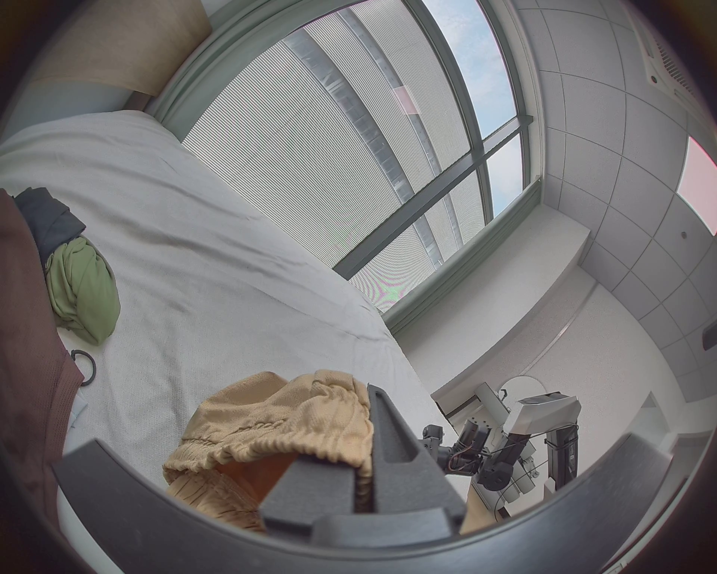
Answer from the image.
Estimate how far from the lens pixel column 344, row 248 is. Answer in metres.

1.51

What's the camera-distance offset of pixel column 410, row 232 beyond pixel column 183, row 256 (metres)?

1.24

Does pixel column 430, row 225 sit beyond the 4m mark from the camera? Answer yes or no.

No.

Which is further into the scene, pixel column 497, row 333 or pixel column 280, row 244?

pixel column 497, row 333

